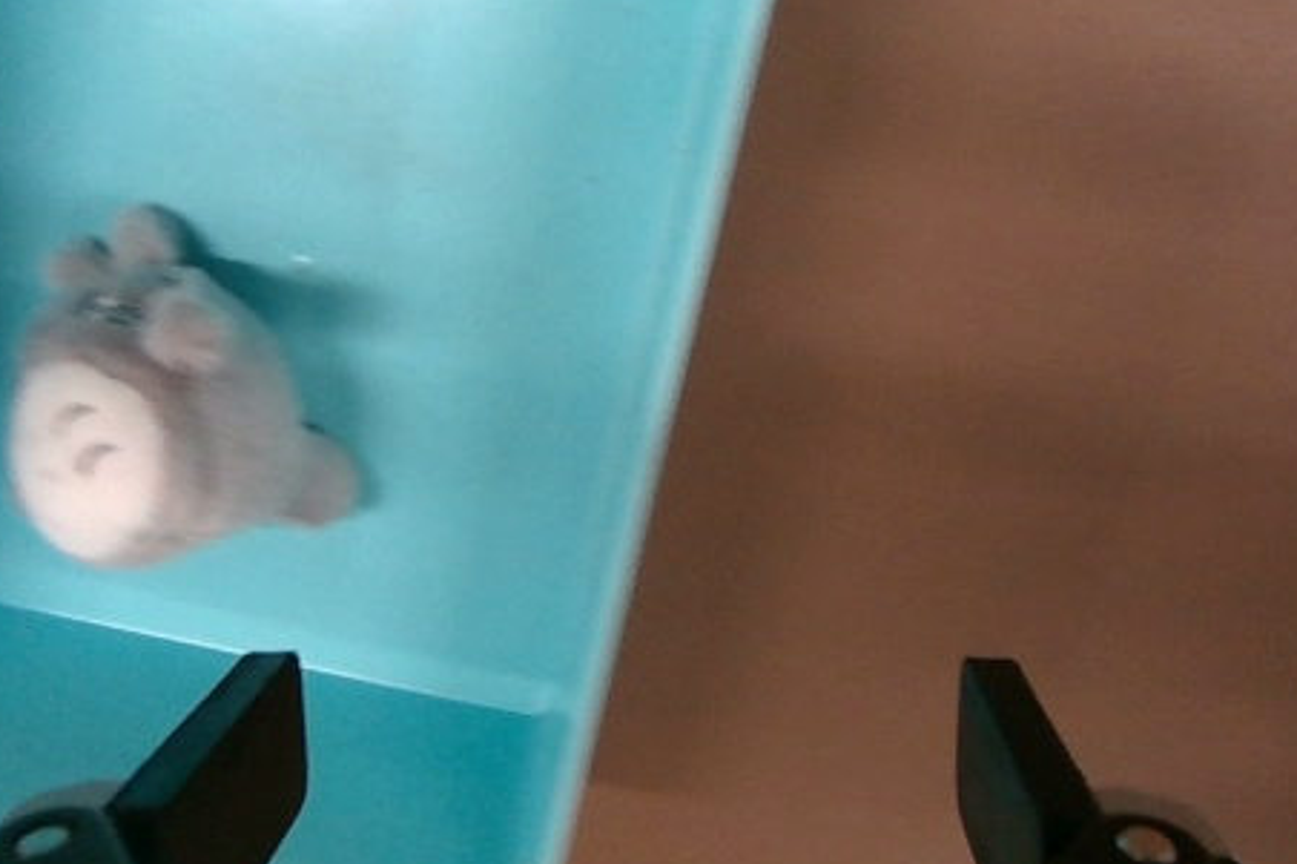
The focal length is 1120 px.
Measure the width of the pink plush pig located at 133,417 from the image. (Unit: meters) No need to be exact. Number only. 0.08
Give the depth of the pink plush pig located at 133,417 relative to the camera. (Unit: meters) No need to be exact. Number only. 0.29
